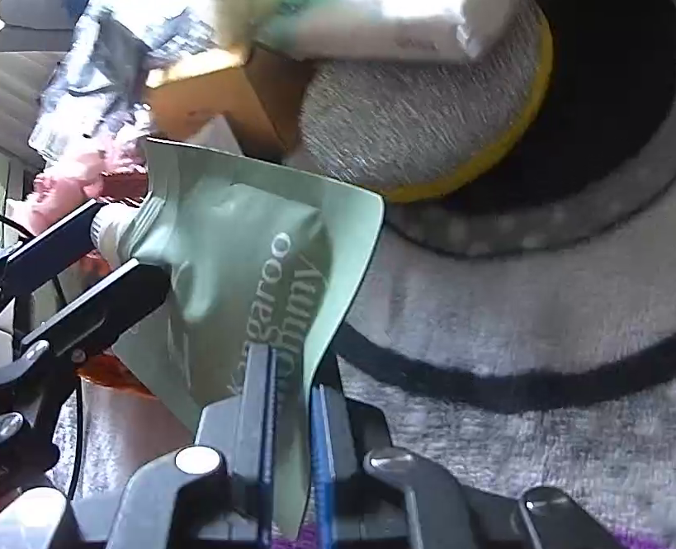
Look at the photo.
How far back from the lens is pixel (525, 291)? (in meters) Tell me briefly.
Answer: Seen from the camera, pixel (525, 291) lies at a depth of 0.148m.
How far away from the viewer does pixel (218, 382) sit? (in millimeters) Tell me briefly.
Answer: The camera is separated from pixel (218, 382) by 137mm.
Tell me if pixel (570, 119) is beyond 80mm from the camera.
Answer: Yes
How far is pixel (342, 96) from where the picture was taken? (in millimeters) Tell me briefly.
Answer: In this image, the depth of pixel (342, 96) is roughly 188mm.
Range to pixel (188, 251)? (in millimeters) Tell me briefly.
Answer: In camera coordinates, pixel (188, 251) has a depth of 148mm.
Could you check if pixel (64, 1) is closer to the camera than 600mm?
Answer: No
